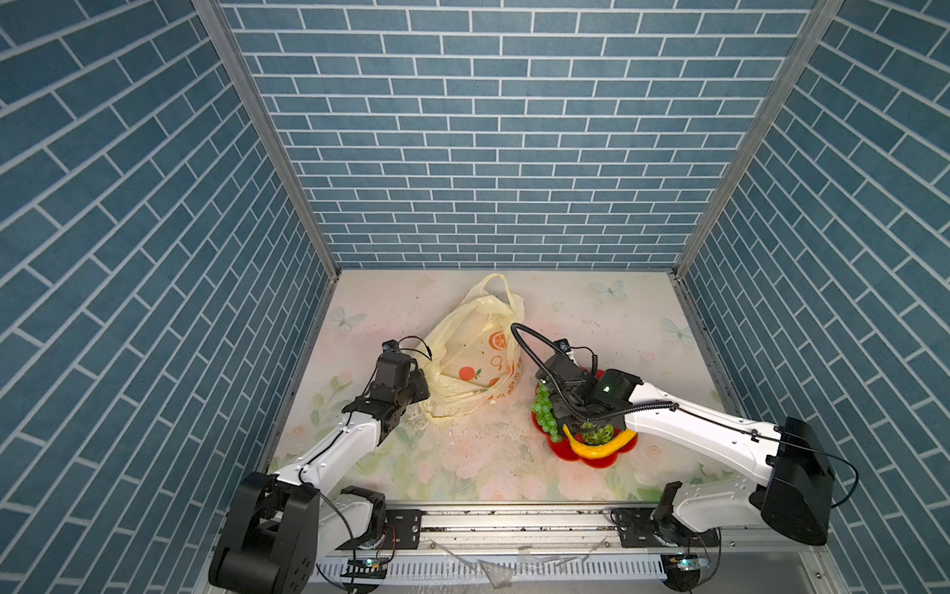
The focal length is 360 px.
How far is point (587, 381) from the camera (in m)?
0.615
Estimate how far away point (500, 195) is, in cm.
104.9
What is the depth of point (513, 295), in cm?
100.9
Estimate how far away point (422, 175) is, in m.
1.001
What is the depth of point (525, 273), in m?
1.239
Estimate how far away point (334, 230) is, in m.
1.139
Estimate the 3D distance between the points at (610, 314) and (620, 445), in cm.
42.9
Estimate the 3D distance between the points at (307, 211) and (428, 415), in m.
0.684
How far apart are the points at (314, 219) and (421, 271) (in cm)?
35.7
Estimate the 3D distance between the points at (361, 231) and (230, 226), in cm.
60.6
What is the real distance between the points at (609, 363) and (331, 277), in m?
0.961
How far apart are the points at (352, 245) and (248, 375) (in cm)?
51.6
